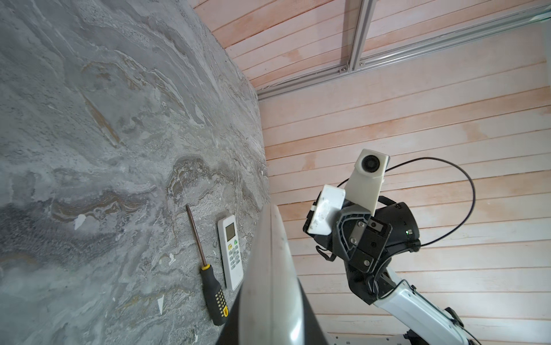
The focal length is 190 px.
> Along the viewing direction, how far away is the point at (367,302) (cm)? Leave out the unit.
33.8
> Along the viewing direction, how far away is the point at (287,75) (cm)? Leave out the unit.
75.5
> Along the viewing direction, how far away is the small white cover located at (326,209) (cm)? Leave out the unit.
19.8
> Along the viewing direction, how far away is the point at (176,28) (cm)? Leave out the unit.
34.0
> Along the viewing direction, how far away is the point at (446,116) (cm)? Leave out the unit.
67.2
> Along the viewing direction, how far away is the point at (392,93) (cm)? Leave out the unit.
71.4
